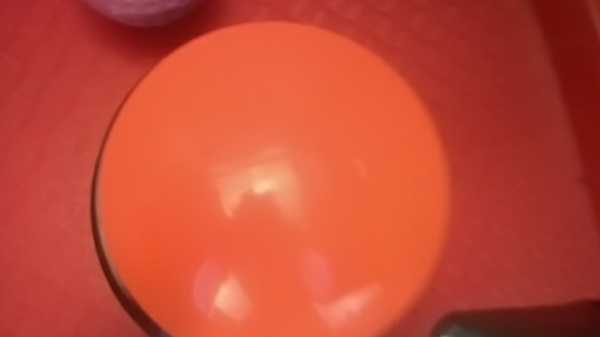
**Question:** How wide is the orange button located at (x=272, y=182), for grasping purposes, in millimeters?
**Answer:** 71 mm

